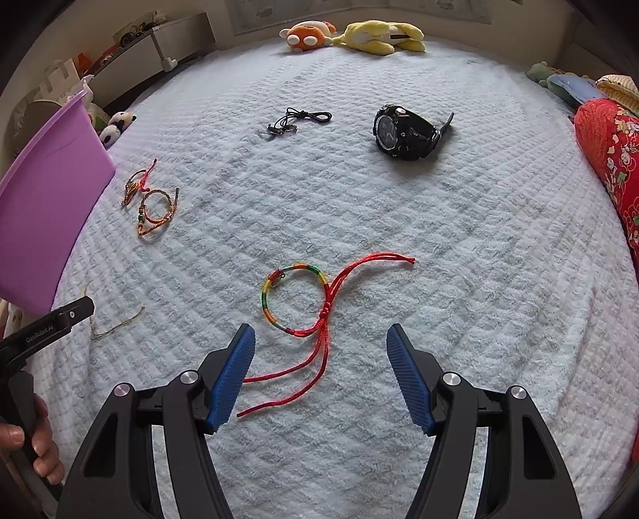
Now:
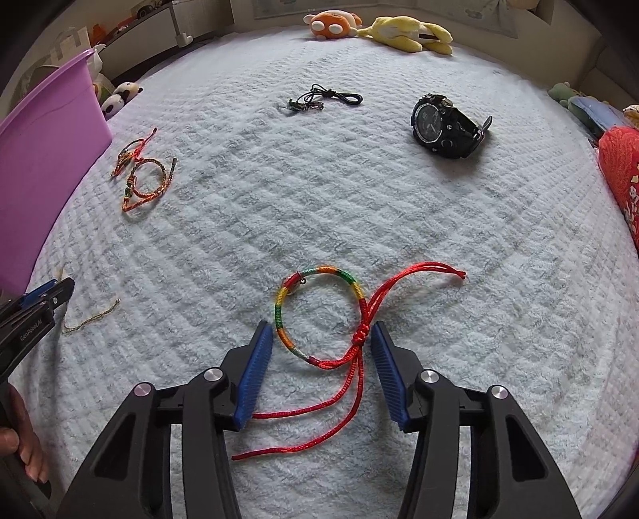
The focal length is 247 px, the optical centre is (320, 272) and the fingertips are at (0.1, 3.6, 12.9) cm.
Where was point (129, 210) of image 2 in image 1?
[145, 234]
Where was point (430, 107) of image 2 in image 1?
[386, 118]
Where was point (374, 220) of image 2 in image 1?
[337, 224]
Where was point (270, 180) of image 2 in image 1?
[256, 201]
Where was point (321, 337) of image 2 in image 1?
[299, 316]
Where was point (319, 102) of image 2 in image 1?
[293, 124]
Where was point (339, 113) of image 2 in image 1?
[311, 133]
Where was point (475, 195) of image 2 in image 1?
[429, 191]
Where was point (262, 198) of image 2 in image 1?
[250, 217]
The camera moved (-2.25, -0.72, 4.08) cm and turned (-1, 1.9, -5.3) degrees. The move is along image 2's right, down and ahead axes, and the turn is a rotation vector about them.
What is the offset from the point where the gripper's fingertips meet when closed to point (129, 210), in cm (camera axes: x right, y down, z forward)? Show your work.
In image 1: (145, 234)
Lens distortion: too large to triangulate
Depth ≈ 16.0 cm
Right of the camera ≈ -16.4 cm
Down from the camera ≈ -5.3 cm
Offset = (right, down, depth) - fingertips = (-16.4, -5.3, 16.0) - (0.1, 3.6, 12.9) = (-16.5, -8.9, 3.1) cm
Between the fingers? no
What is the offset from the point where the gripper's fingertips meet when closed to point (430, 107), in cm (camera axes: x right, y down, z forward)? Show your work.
In image 1: (386, 118)
Lens distortion: too large to triangulate
Depth ≈ 16.3 cm
Right of the camera ≈ 9.6 cm
Down from the camera ≈ -14.4 cm
Offset = (right, down, depth) - fingertips = (9.6, -14.4, 16.3) - (0.1, 3.6, 12.9) = (9.5, -18.0, 3.4) cm
Between the fingers? no
